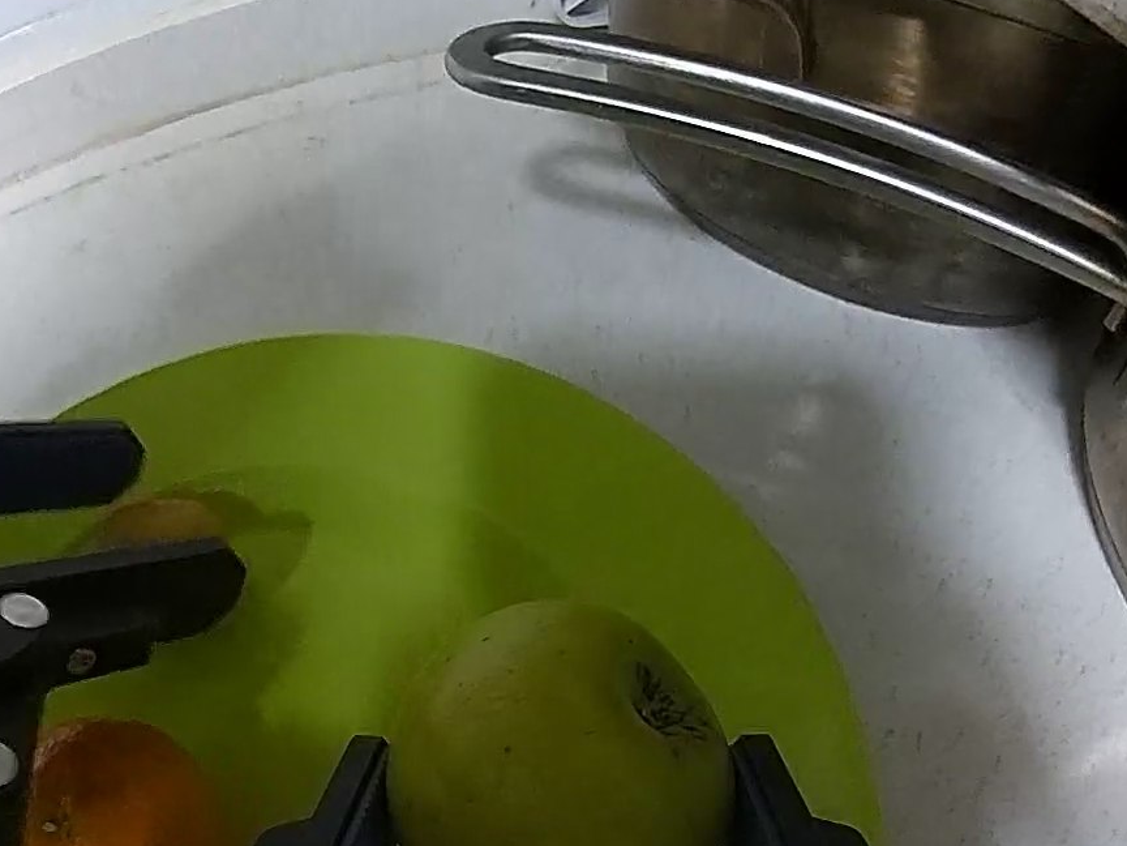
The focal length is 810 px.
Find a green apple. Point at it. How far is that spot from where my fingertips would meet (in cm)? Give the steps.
Where the fingertips would meet: at (566, 758), depth ≈ 12.9 cm
Green apple: at (561, 760), depth ≈ 9.1 cm
Ahead = object depth − fingertip depth = 9.1 − 12.9 = -3.8 cm
Right of the fingertips ≈ -0.1 cm
Down from the fingertips ≈ -1.1 cm
Distance = √(ahead² + right² + down²) = √((-3.8)² + (-0.1)² + (-1.1)²) = 4.0 cm
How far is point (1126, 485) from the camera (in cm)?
15.5
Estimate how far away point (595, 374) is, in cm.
19.7
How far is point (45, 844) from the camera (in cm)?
9.9
